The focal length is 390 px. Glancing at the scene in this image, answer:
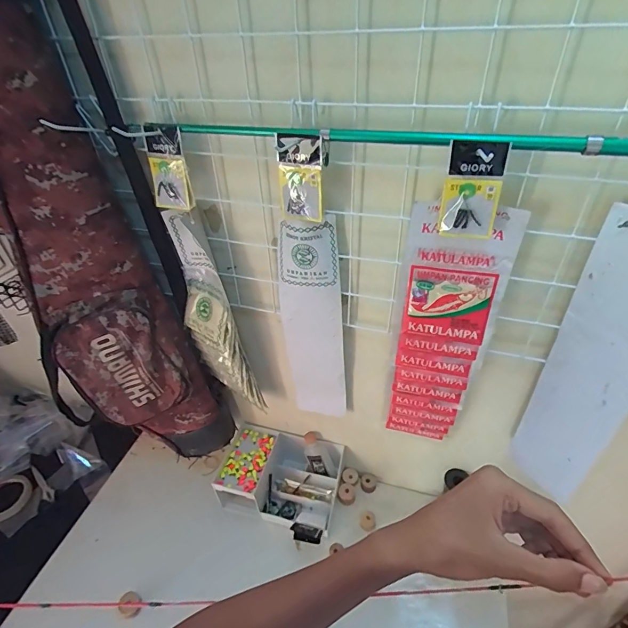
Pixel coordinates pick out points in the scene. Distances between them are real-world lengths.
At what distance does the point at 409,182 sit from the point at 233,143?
0.679ft

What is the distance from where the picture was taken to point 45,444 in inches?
35.30

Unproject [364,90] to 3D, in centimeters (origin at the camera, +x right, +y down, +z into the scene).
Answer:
(5.2, -22.9, 40.3)

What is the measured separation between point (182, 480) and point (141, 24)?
795 mm

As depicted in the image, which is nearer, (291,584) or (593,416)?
(291,584)

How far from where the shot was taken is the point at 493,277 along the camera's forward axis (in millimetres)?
452

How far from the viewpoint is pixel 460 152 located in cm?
37.1

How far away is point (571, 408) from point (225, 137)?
532mm

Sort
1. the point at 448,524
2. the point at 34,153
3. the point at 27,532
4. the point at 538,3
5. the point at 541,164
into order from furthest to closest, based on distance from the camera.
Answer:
the point at 27,532 > the point at 34,153 > the point at 541,164 > the point at 538,3 > the point at 448,524

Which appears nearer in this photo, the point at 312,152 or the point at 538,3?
the point at 538,3

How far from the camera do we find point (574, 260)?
44.6 cm

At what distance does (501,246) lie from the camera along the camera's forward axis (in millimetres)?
431

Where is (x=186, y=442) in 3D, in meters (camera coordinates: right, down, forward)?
(-0.242, 0.244, 0.748)

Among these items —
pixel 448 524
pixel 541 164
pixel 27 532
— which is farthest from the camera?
pixel 27 532

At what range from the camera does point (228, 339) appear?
0.597 metres

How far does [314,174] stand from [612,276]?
1.072ft

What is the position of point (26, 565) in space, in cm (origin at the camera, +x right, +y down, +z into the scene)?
(-53.1, 46.6, 72.7)

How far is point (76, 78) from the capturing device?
1.764 ft

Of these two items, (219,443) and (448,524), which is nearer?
(448,524)

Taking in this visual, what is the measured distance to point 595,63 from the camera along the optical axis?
0.340m

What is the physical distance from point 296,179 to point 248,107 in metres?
0.096

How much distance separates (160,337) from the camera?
23.39 inches

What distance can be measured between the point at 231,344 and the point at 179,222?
0.192 metres
